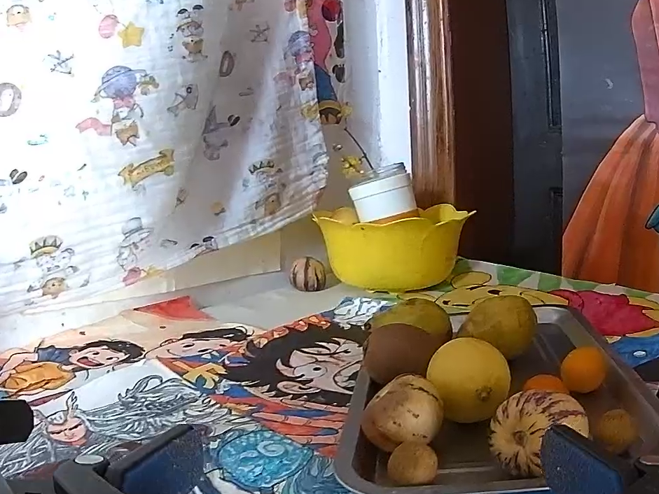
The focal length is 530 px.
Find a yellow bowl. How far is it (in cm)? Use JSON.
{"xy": [406, 255], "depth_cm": 64.1}
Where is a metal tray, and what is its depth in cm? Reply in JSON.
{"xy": [468, 467], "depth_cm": 28.5}
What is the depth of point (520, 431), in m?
0.26
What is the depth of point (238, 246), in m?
0.67
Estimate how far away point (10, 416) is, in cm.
18.0
